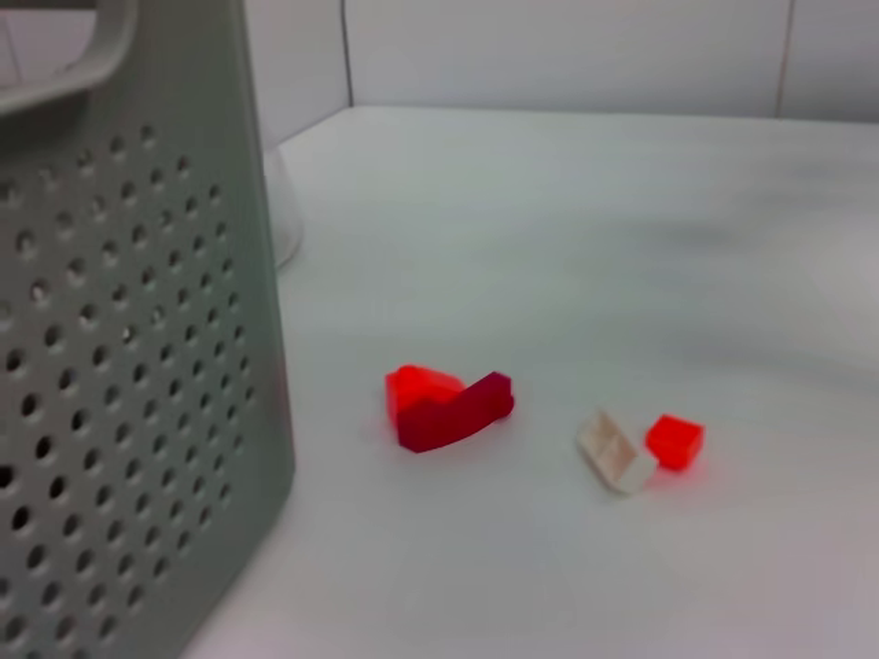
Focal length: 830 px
The camera is separated from the white block at (617, 455) by 11.5 inches.
A gripper closing on the small red block at (673, 440) needs an opening of about 0.7 inches.
Along the camera's viewing axis, the small red block at (673, 440) is 11.6 inches out.
